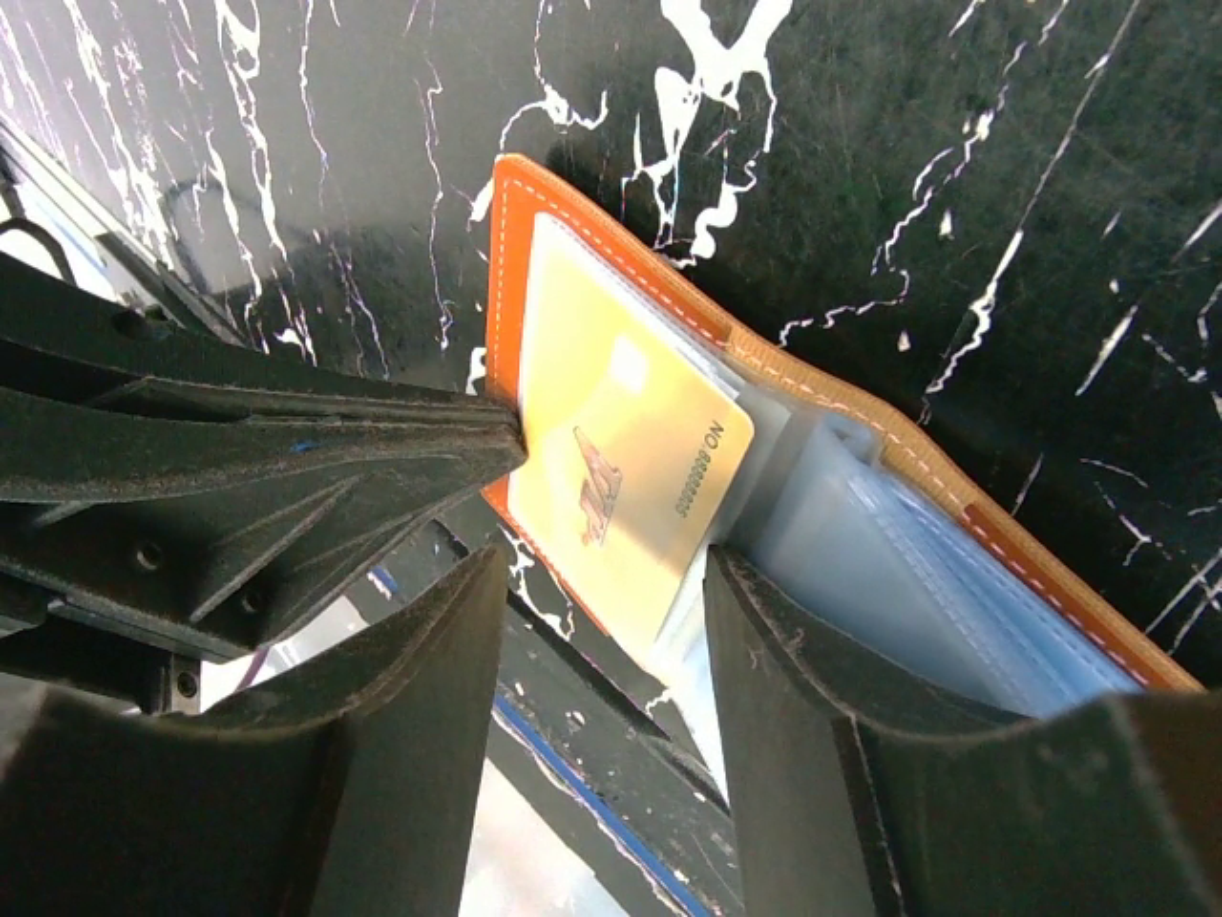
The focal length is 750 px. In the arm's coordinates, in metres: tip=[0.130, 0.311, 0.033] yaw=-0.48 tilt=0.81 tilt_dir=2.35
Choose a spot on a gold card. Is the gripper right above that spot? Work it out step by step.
Gold card: pixel (638, 440)
Where the gripper would land: (638, 542)
Gap right in the picture ≈ 0.000 m
Gap up in the picture ≈ 0.025 m
Picture right, in the arm's axes = (cos(yaw), sin(yaw)) = (cos(-0.48), sin(-0.48)) = (0.887, -0.462)
Picture up, in the arm's axes = (-sin(yaw), cos(yaw)) = (0.462, 0.887)
Move = gap right × picture right + gap up × picture up = 0.000 × (0.887, -0.462) + 0.025 × (0.462, 0.887) = (0.012, 0.022) m
New position = tip + move = (0.130, 0.311) + (0.012, 0.022) = (0.142, 0.333) m
Length of the move = √(0.012² + 0.022²) = 0.025 m
Lined up (within 0.02 m)? 0.025 ≥ 0.02, so no
